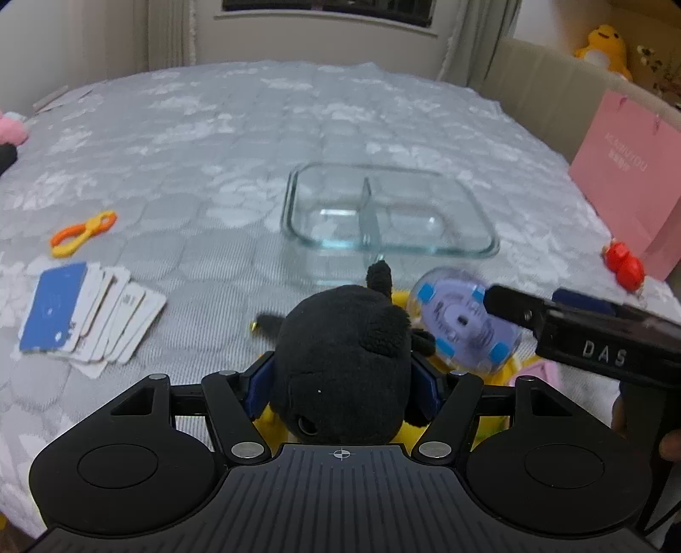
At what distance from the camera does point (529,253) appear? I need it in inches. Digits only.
14
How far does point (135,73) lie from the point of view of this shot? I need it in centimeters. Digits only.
135
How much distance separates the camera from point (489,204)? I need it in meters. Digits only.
0.41
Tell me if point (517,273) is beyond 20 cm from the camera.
yep
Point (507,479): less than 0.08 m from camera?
yep
